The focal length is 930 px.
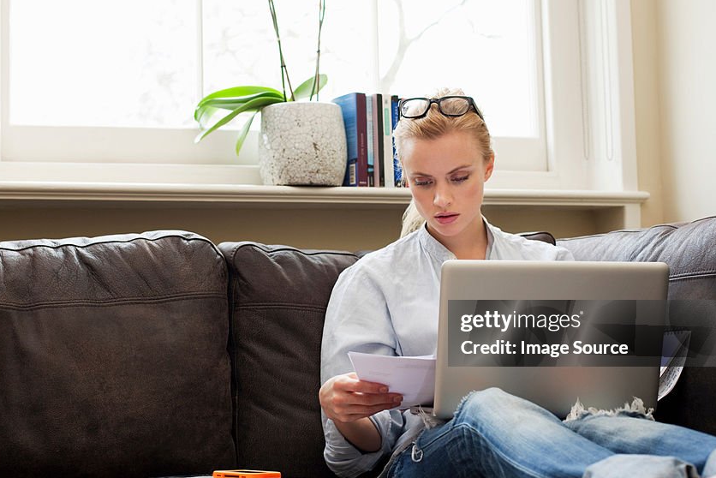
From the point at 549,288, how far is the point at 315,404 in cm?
63

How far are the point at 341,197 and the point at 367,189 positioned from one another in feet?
0.22

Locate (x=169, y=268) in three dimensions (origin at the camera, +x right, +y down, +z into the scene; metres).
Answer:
(-0.37, 0.06, 1.81)

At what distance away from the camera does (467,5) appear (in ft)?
8.75

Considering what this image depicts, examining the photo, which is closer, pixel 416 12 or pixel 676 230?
pixel 676 230

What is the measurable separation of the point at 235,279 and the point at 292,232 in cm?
51

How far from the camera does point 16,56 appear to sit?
2.30m

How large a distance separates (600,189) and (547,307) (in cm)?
134

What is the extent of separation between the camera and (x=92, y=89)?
234cm

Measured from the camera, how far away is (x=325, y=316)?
1786 mm

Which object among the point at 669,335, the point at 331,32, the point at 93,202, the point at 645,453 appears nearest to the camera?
the point at 645,453

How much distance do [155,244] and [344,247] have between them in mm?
666

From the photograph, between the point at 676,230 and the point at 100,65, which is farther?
the point at 100,65

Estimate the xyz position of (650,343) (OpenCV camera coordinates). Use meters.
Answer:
(0.44, 0.16, 1.41)

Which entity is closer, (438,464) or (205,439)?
(438,464)

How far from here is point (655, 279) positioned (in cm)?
138

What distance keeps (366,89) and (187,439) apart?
1.19 metres

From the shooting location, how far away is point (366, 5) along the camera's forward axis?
2562mm

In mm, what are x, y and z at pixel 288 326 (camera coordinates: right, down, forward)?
(-139, 175, 1848)

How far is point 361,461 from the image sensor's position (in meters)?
1.66

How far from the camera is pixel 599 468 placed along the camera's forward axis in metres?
1.07

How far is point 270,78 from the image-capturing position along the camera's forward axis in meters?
2.46

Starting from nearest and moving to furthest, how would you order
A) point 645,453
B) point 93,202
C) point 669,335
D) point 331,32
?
point 645,453, point 669,335, point 93,202, point 331,32
